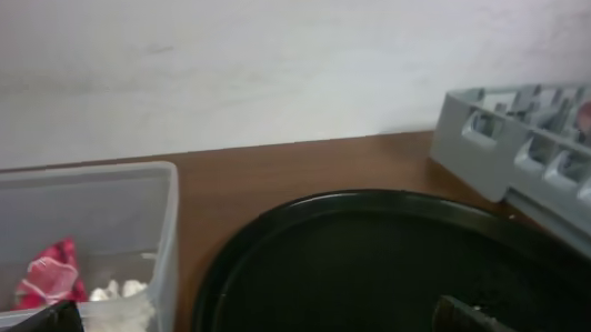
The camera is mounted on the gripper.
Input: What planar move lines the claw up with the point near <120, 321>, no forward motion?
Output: left: 8.3 cm / down: 9.5 cm
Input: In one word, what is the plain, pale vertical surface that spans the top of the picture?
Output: Wall
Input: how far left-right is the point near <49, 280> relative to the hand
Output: left: 19.4 cm
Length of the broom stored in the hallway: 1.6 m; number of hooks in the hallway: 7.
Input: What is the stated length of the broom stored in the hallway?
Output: 1.6 m
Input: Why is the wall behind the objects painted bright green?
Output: The wall is not green; it is white.
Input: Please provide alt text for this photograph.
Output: A dark round tray, a translucent plastic bin and a grey plastic rack rest on a brown surface against a white wall.
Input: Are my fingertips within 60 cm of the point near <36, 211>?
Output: yes
